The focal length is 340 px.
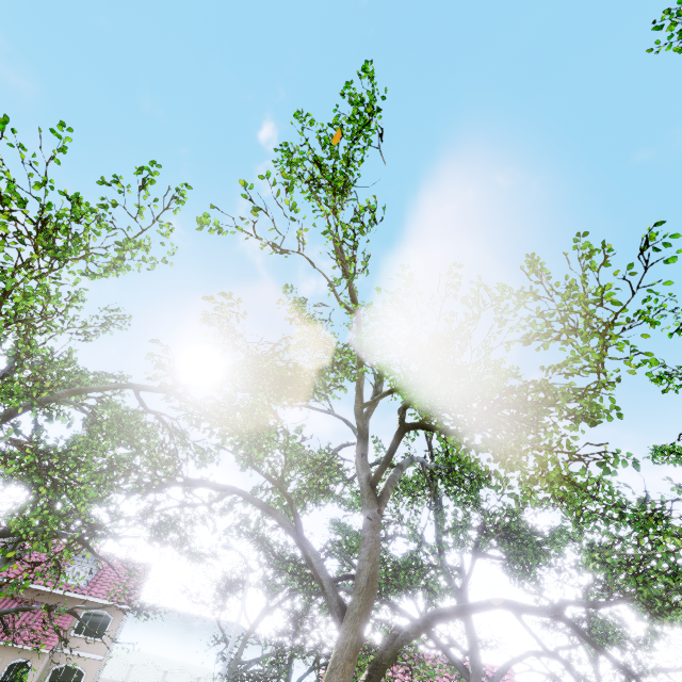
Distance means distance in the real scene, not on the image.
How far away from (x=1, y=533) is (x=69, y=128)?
1064 cm

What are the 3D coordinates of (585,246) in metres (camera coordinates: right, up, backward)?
(4.23, 1.63, -5.90)

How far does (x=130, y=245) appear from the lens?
724 cm

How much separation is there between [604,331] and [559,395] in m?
1.38

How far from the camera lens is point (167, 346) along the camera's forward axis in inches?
236

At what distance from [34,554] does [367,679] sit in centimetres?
3523

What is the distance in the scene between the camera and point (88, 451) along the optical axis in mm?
7285

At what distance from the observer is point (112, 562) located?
30000mm

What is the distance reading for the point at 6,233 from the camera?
7.02 m

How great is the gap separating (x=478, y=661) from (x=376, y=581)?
965 cm

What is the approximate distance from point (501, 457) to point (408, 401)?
235 cm

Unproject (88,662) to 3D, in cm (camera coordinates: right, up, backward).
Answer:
(-1758, -2241, -2378)

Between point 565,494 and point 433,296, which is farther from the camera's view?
point 565,494

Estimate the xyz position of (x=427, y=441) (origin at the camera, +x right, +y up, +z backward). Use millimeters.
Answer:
(3864, -4480, -15172)

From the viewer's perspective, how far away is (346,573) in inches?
284

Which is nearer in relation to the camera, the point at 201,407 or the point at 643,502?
the point at 201,407

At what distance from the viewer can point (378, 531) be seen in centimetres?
659

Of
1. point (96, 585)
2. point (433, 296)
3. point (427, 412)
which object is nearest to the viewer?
point (433, 296)

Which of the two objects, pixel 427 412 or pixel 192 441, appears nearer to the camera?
pixel 427 412

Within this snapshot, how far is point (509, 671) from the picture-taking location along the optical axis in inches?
766

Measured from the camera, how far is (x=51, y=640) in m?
22.4

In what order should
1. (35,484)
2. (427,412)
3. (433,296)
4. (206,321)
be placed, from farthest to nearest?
(35,484) → (427,412) → (433,296) → (206,321)

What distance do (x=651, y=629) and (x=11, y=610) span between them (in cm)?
2406
